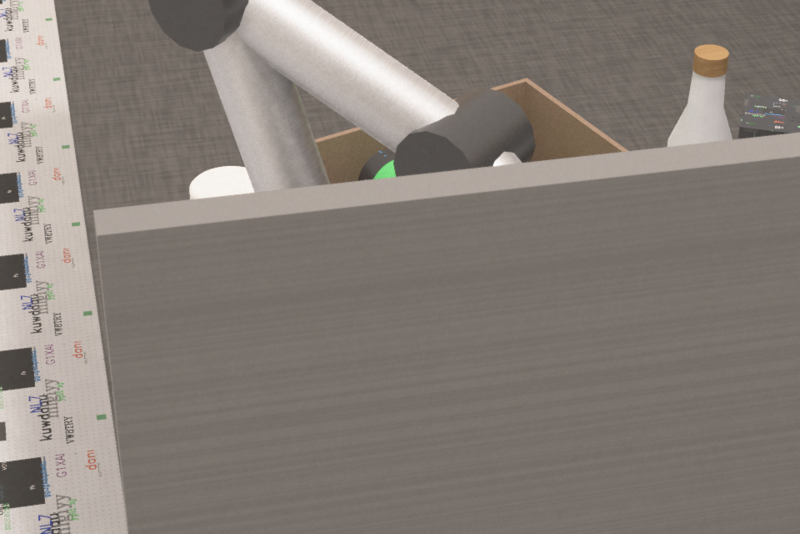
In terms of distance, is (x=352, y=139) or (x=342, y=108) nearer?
(x=342, y=108)

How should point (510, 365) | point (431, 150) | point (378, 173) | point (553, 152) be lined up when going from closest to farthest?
1. point (510, 365)
2. point (431, 150)
3. point (378, 173)
4. point (553, 152)

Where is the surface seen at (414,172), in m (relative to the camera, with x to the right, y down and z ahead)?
(0.011, -0.069, 1.296)

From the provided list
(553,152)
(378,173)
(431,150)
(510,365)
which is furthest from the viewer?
(553,152)

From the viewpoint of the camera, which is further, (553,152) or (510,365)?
(553,152)

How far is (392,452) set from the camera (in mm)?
833

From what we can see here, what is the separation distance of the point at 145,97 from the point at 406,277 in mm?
1238

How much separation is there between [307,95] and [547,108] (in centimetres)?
34.8

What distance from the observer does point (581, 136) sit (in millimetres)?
1692

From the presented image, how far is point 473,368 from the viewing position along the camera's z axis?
815 millimetres

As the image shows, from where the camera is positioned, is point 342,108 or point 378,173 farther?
point 378,173

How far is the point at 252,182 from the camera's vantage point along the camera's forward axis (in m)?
1.35

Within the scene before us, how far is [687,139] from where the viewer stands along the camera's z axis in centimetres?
159.1

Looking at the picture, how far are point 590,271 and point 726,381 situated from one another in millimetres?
104

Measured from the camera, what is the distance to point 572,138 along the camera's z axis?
5.600 ft

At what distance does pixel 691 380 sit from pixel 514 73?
1203 mm

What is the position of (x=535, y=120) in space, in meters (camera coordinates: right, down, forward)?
(0.133, -0.144, 1.756)

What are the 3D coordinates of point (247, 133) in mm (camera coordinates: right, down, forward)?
(-113, -99, 1322)

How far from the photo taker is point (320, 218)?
0.75 m

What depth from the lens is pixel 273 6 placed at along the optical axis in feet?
4.20

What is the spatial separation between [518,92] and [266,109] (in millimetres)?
494

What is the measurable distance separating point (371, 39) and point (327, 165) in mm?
452

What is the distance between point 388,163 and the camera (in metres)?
1.64
